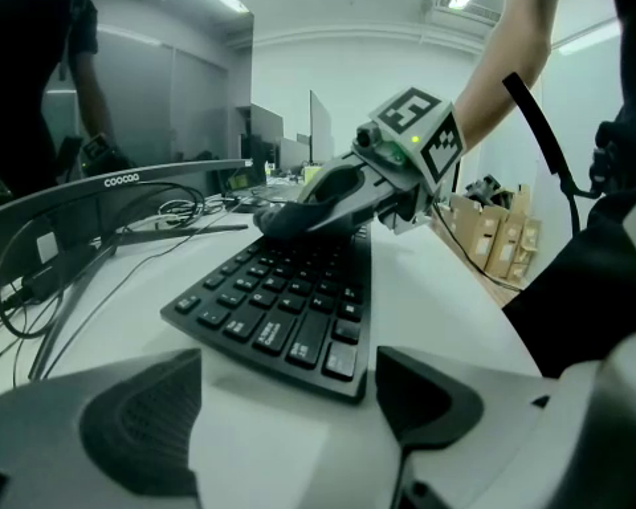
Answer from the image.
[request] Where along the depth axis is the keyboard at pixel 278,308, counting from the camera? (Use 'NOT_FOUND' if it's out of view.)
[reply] 12.5 centimeters or so.
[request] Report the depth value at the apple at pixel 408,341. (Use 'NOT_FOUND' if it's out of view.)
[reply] NOT_FOUND
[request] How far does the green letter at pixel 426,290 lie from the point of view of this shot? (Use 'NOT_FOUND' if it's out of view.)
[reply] NOT_FOUND
